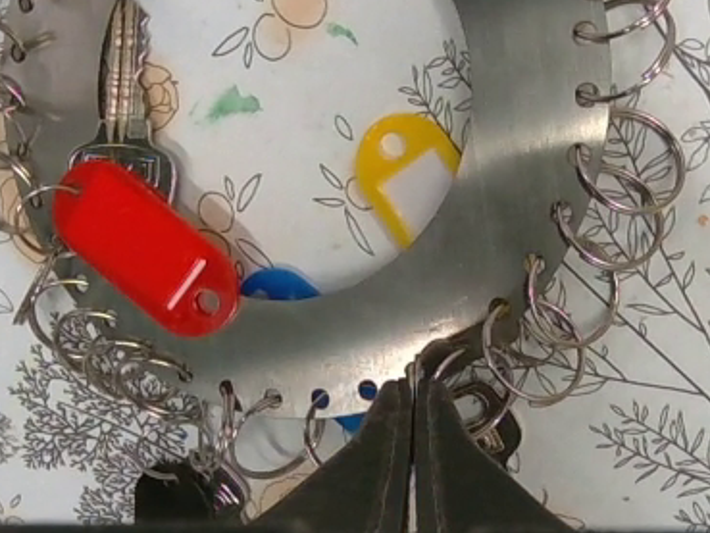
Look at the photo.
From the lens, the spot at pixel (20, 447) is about 21.0 centimeters away.
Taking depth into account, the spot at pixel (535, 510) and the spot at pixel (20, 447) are 17.0 centimeters apart.
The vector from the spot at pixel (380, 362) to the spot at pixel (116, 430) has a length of 7.6 centimeters.
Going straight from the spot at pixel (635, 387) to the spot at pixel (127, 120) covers 13.0 centimeters.
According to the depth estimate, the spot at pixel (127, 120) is 18.1 centimeters from the camera.
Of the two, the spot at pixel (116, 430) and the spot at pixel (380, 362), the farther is the spot at pixel (116, 430).
